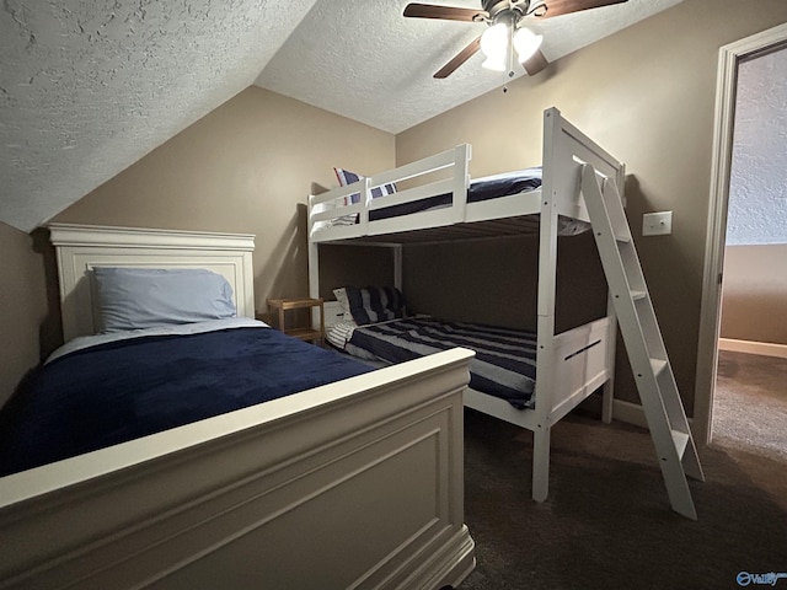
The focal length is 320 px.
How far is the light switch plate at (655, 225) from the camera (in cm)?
172.9
